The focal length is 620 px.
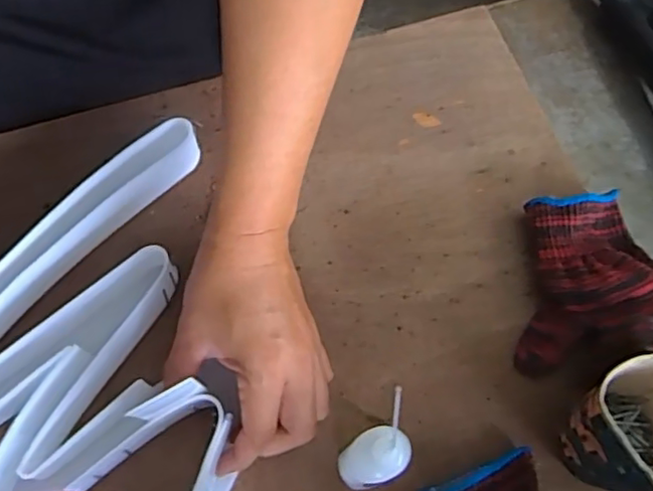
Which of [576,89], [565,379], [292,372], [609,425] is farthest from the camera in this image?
[576,89]

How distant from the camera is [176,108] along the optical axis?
50.6 cm

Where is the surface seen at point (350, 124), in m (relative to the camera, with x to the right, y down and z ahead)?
(0.020, -0.099, 0.506)

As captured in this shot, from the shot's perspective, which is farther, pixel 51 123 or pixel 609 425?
pixel 51 123

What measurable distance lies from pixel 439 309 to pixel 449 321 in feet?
0.036

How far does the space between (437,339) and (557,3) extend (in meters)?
0.359

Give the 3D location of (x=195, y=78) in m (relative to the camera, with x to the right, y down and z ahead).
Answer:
(-0.105, -0.133, 0.497)

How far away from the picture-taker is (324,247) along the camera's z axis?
1.517 feet

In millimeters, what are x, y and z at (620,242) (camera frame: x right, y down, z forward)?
(215, -2, 458)

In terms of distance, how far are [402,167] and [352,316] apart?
0.419ft

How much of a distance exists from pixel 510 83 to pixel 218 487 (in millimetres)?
384

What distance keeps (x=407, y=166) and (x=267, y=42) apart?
195 millimetres

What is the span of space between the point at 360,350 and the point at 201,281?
0.126 meters

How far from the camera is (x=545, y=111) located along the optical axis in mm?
528

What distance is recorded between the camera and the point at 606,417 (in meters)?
0.337

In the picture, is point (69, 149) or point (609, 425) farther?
point (69, 149)

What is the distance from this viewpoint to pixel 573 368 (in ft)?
1.379

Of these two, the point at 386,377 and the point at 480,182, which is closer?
the point at 386,377

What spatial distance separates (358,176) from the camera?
19.15 inches

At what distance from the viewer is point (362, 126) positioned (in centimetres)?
50.6

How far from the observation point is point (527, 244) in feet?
1.531

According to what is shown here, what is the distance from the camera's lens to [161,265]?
416 mm

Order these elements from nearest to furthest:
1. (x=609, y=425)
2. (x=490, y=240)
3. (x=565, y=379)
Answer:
(x=609, y=425) → (x=565, y=379) → (x=490, y=240)
